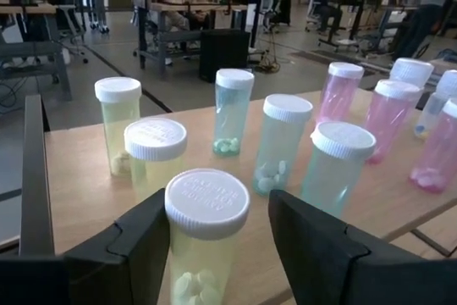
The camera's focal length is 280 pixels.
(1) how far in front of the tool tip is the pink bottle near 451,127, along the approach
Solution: 9 cm
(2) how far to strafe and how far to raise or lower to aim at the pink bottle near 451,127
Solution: right: 16 cm and up: 1 cm
